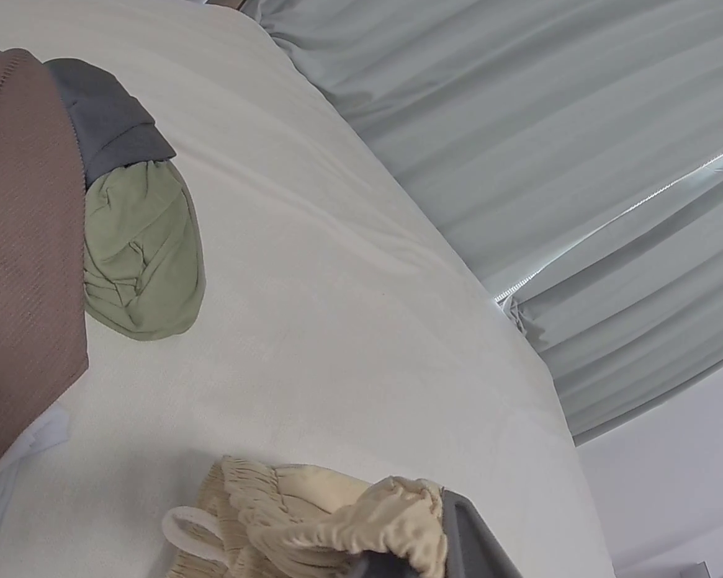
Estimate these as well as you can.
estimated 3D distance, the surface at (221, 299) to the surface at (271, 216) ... 6.2 inches
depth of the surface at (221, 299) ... 10.8 inches
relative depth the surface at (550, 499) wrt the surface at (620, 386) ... -34.2 inches
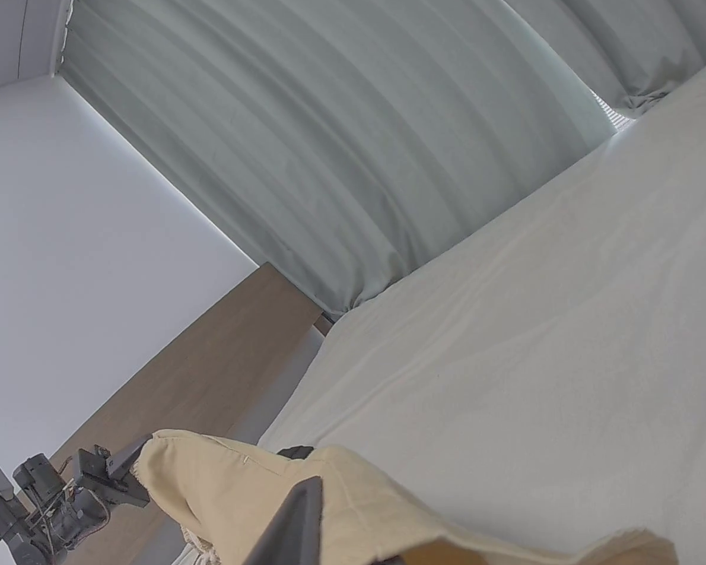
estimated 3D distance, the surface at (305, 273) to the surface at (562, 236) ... 44.8 inches
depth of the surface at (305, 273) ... 59.7 inches
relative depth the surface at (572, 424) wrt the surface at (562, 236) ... -13.0 inches
